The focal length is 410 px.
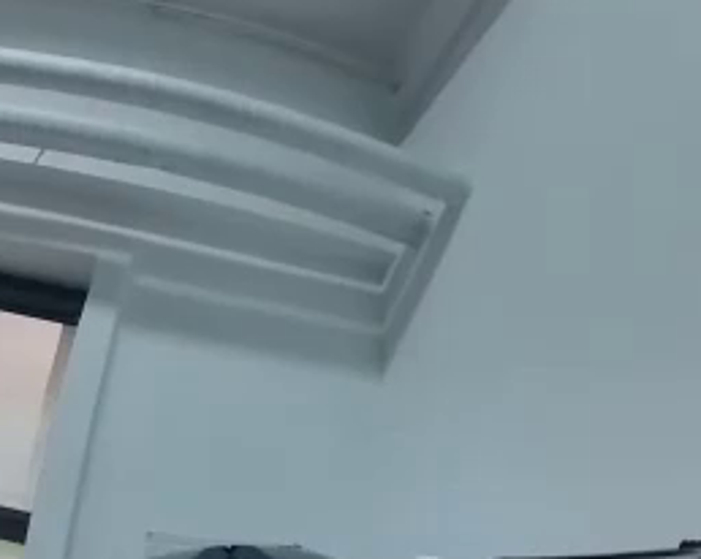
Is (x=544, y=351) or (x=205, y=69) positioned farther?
(x=205, y=69)

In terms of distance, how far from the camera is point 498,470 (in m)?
0.819

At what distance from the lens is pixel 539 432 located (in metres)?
0.767

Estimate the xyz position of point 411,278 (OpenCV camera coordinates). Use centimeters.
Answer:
(20.8, -0.6, 143.9)

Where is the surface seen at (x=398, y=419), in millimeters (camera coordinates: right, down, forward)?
(158, 425, 1240)

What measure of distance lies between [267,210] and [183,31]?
3.579 ft

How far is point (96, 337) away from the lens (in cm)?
101.7

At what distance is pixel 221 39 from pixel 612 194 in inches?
69.33

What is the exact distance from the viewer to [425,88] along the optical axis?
5.741 feet

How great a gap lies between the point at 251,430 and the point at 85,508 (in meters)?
0.530

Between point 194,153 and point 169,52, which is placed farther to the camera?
point 169,52

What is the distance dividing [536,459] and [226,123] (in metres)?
1.053

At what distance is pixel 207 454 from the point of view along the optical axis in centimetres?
103.9

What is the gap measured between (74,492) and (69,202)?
978mm

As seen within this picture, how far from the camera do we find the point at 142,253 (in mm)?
1268

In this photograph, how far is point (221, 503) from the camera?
3.237 ft

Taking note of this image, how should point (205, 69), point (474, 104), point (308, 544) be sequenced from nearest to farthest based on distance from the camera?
1. point (308, 544)
2. point (474, 104)
3. point (205, 69)

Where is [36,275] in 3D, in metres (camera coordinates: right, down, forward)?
(-1.124, -0.056, 1.221)

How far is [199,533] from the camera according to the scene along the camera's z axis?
3.009 ft

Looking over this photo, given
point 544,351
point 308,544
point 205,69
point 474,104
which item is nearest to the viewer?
point 544,351

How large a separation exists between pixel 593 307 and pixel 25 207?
1612 millimetres

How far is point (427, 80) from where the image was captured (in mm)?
1739

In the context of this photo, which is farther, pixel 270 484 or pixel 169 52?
pixel 169 52
